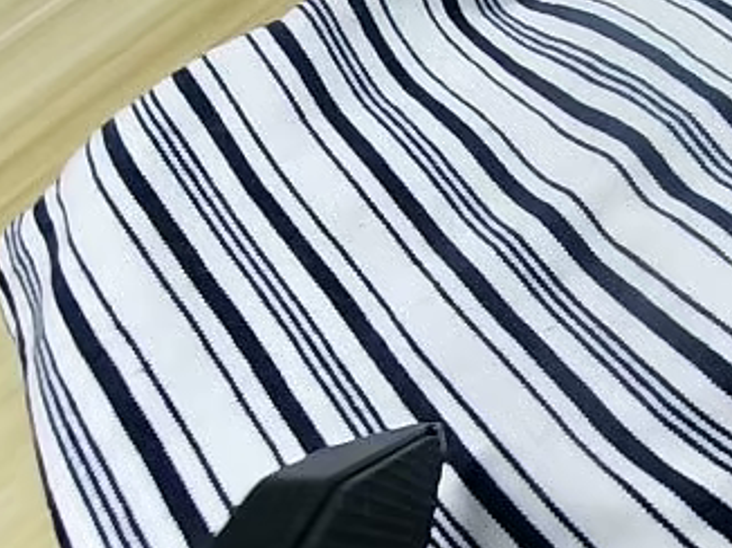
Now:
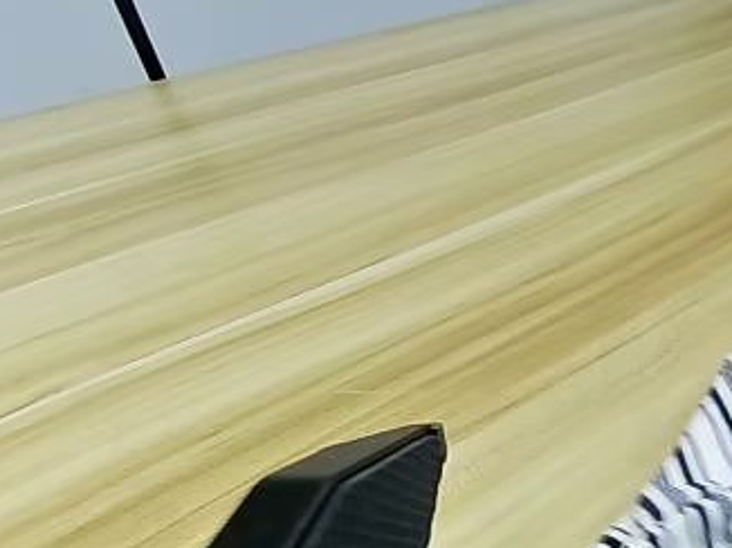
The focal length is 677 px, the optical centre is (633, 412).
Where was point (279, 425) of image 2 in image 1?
[157, 14]
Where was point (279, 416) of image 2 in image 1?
[157, 6]
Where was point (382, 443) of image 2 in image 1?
on the gripper
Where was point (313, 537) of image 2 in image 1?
on the gripper
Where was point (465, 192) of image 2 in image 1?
out of view
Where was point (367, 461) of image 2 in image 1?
on the gripper
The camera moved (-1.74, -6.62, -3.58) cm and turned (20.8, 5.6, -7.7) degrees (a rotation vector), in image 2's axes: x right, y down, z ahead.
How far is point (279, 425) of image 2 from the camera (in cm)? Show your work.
Match in image 1: (157, 14)
Lens distortion: small
With the camera's turn undone = (157, 14) rotated by (-20.8, -5.6, 7.7) degrees = (170, 225)
Disparity in y = 225 - 425 = -200 px
Pixels from centre = 225 - 412 = -187 px
Depth = (focal length · move down - pixels from centre · move ahead) / disparity = (677 · (-6.62) - (-187) · (-3.58)) / (-200) = (-4481.74 - 669.46) / (-200) = -5151.2 / (-200) = 25.8 cm
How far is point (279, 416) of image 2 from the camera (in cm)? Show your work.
Match in image 1: (157, 6)
Lens distortion: small
With the camera's turn undone = (157, 6) rotated by (-20.8, -5.6, 7.7) degrees = (173, 219)
Disparity in y = 219 - 416 = -197 px
Pixels from centre = 219 - 412 = -193 px
Depth = (focal length · move down - pixels from centre · move ahead) / disparity = (677 · (-6.62) - (-193) · (-3.58)) / (-197) = (-4481.74 - 690.94) / (-197) = -5172.68 / (-197) = 26.3 cm
